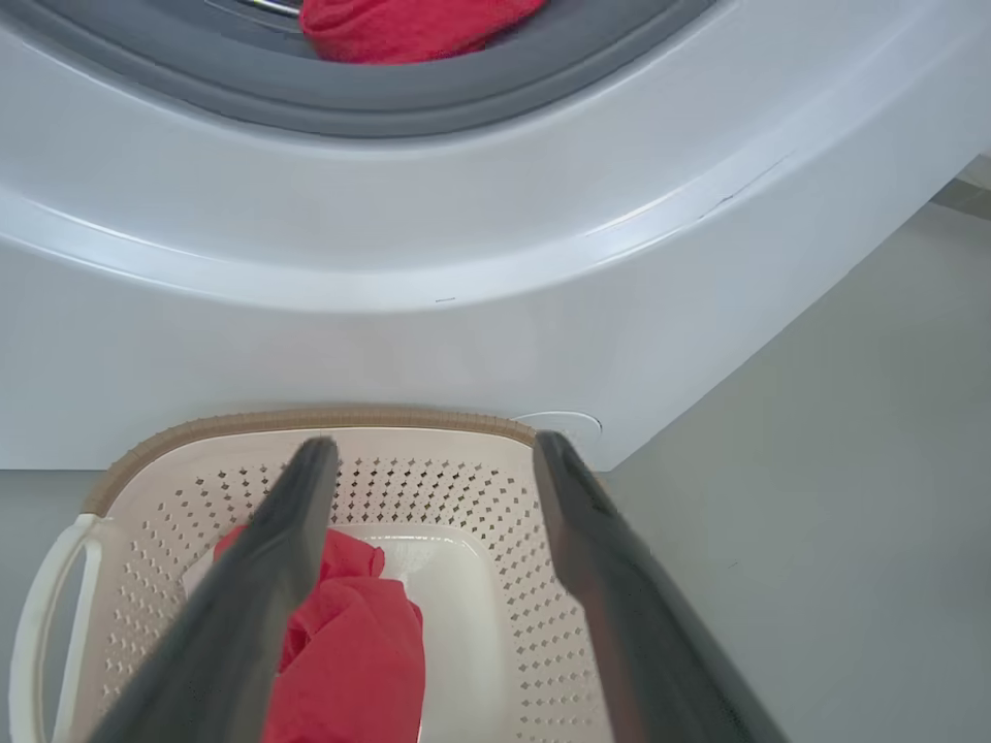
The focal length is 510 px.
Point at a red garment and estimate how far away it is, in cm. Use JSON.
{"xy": [366, 32], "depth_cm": 18.3}
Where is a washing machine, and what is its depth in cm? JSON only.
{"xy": [156, 223], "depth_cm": 22.6}
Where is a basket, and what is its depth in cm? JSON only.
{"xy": [436, 498], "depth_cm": 38.6}
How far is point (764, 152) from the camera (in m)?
0.216
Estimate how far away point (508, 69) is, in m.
0.193
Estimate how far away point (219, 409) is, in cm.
32.3
